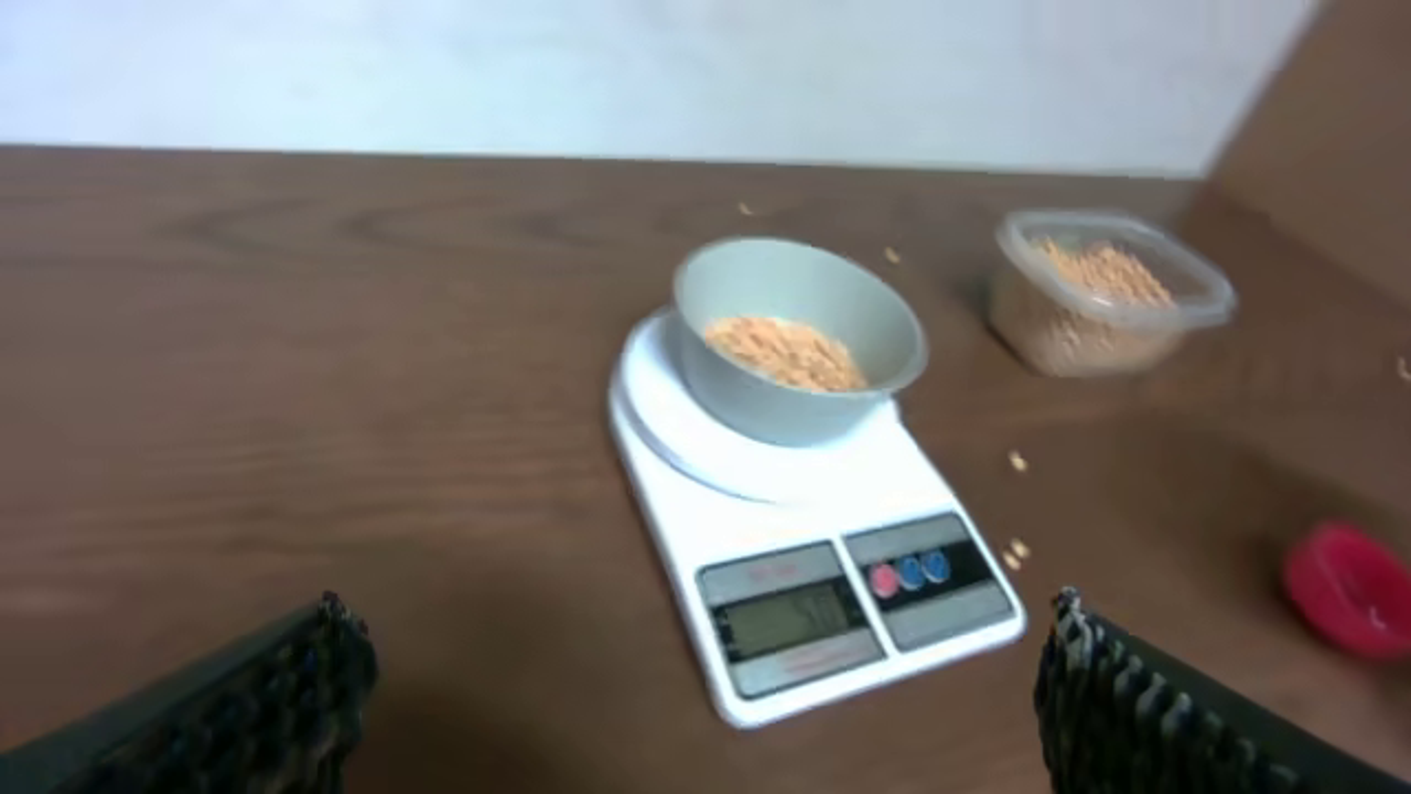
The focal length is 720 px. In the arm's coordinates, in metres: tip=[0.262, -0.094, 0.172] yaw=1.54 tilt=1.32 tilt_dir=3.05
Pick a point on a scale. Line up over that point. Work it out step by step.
Scale: at (841, 583)
Where the gripper would land: below the picture
Offset right in the picture ≈ 0.091 m
Offset up in the picture ≈ 0.131 m
Picture right, in the arm's axes = (cos(yaw), sin(yaw)) = (cos(1.54), sin(1.54)) = (0.031, 1.000)
Picture up, in the arm's axes = (-sin(yaw), cos(yaw)) = (-1.000, 0.031)
Move = offset right × picture right + offset up × picture up = 0.091 × (0.031, 1.000) + 0.131 × (-1.000, 0.031) = (-0.128, 0.095) m
New position = tip + move = (0.262, -0.094) + (-0.128, 0.095) = (0.134, 0.001) m
Length of the move = √((-0.128)² + 0.095²) = 0.159 m
Lined up to begin with (within 0.02 m)? 0.159 ≥ 0.02, so no
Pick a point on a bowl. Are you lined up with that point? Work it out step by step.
Bowl: at (752, 276)
Where the gripper would land: below the picture
Offset right in the picture ≈ 0.045 m
Offset up in the picture ≈ 0.277 m
Picture right, in the arm's axes = (cos(yaw), sin(yaw)) = (cos(1.54), sin(1.54)) = (0.031, 1.000)
Picture up, in the arm's axes = (-sin(yaw), cos(yaw)) = (-1.000, 0.031)
Move = offset right × picture right + offset up × picture up = 0.045 × (0.031, 1.000) + 0.277 × (-1.000, 0.031) = (-0.276, 0.054) m
New position = tip + move = (0.262, -0.094) + (-0.276, 0.054) = (-0.014, -0.040) m
Length of the move = √((-0.276)² + 0.054²) = 0.281 m
Lined up (within 0.02 m)? 0.281 ≥ 0.02, so no
